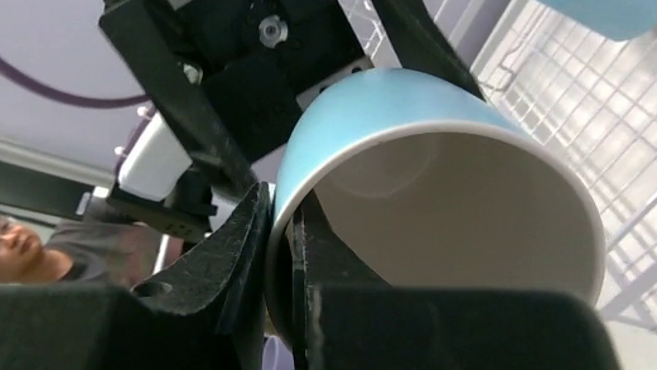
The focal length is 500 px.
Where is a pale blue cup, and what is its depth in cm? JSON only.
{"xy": [433, 185], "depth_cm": 19.9}
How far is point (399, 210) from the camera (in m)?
0.202
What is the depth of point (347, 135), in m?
0.120
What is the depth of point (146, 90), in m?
0.214
